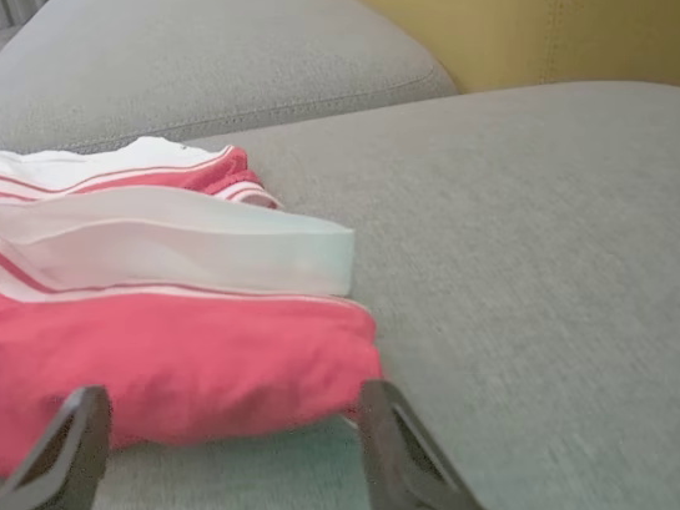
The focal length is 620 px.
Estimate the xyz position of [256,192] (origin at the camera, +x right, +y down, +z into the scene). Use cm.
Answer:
(-3.7, -2.7, 27.4)

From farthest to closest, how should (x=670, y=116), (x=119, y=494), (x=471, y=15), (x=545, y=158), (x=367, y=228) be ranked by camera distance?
1. (x=471, y=15)
2. (x=670, y=116)
3. (x=545, y=158)
4. (x=367, y=228)
5. (x=119, y=494)

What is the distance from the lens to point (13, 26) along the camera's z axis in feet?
10.665

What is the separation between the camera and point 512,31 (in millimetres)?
600

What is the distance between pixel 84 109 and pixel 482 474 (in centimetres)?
54.0

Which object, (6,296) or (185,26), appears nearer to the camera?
(6,296)

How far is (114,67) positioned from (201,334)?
1.853 ft

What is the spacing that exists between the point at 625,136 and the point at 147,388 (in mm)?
294

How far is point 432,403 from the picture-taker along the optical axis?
0.186 meters

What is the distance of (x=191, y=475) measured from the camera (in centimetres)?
16.3

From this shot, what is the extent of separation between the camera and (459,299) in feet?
0.751

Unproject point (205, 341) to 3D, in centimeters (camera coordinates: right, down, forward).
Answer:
(-3.6, 2.3, 16.4)

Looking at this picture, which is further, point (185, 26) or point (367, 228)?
point (185, 26)

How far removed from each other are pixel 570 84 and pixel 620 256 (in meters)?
0.251

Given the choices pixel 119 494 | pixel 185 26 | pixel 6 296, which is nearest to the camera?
pixel 119 494

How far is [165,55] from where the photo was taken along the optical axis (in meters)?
0.660

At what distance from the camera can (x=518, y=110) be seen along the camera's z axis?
407 mm

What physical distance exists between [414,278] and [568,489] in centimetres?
9.7

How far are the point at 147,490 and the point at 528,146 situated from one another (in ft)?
0.872

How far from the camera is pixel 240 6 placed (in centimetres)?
82.9

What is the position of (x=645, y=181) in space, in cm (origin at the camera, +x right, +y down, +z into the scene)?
(13.3, -3.0, 30.7)

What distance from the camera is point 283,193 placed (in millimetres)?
306
